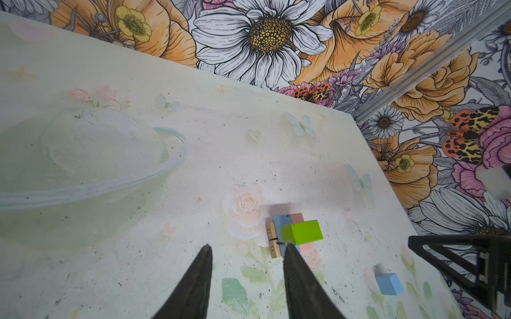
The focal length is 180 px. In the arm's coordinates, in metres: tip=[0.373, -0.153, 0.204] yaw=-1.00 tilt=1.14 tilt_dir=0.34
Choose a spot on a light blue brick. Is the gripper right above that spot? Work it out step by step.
Light blue brick: pixel (387, 280)
Spot straight below the gripper: (182, 278)
Error right in the image ≈ 0.402 m
Error up in the image ≈ -0.001 m
Image right, in the arm's axes = (cos(yaw), sin(yaw)) = (cos(-1.00), sin(-1.00)) = (0.540, -0.841)
Image up, in the arm's axes = (-sin(yaw), cos(yaw)) = (0.841, 0.540)
Move = error right · image right + error up · image up = 0.402 · (0.540, -0.841) + (-0.001) · (0.841, 0.540) = (0.216, -0.339) m
Target = tip + move = (0.373, -0.153) + (0.216, -0.339) = (0.589, -0.492) m
Length of the move = √(0.216² + (-0.339)²) = 0.402 m
Lined up (within 0.02 m)? 0.402 ≥ 0.02, so no
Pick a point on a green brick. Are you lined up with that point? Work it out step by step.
Green brick: pixel (302, 233)
Spot straight below the gripper: (182, 278)
Error right in the image ≈ 0.161 m
Error up in the image ≈ 0.054 m
Image right, in the arm's axes = (cos(yaw), sin(yaw)) = (cos(-1.00), sin(-1.00)) = (0.540, -0.841)
Image up, in the arm's axes = (-sin(yaw), cos(yaw)) = (0.841, 0.540)
Move = error right · image right + error up · image up = 0.161 · (0.540, -0.841) + 0.054 · (0.841, 0.540) = (0.132, -0.106) m
Target = tip + move = (0.373, -0.153) + (0.132, -0.106) = (0.505, -0.259) m
Length of the move = √(0.132² + (-0.106)²) = 0.169 m
Lined up (within 0.02 m)? 0.169 ≥ 0.02, so no
